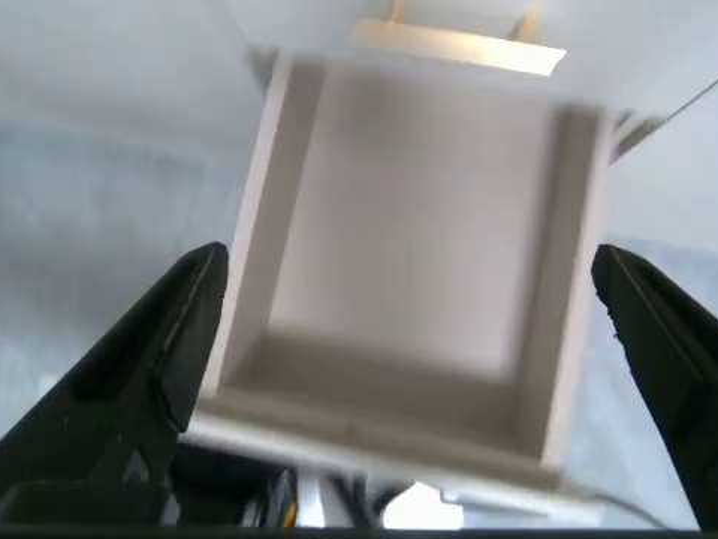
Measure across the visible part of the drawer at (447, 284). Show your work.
Real size ~ 35.0 cm
Endpoints: (234, 243), (585, 312)
Size in pixels = sqrt((585 - 234)**2 + (312 - 243)**2) = 358 px
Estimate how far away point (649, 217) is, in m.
0.792
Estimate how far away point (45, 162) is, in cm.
105.4
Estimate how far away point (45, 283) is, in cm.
105.8
